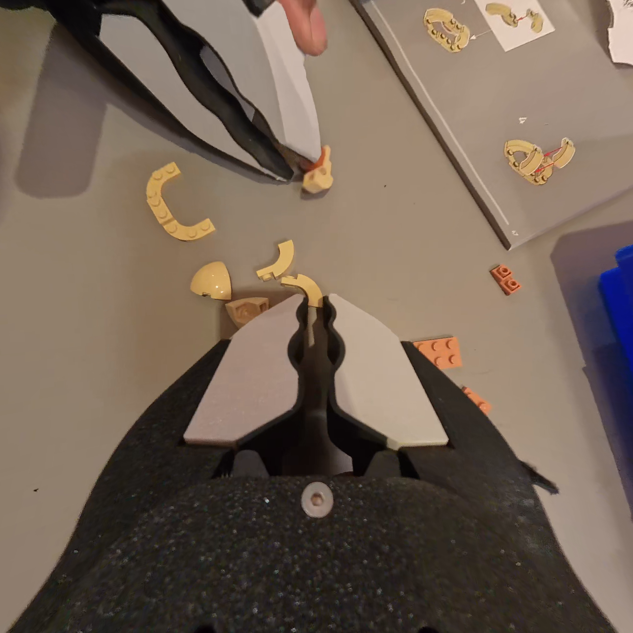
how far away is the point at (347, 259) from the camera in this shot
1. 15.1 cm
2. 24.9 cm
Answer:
1.
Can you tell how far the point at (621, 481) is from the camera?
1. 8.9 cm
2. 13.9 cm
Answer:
2.
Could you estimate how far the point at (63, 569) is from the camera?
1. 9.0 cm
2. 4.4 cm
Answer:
2.
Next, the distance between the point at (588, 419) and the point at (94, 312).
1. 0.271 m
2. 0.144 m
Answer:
1.
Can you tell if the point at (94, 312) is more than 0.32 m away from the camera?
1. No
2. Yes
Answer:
1.
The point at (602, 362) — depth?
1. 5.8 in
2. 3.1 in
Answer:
1.
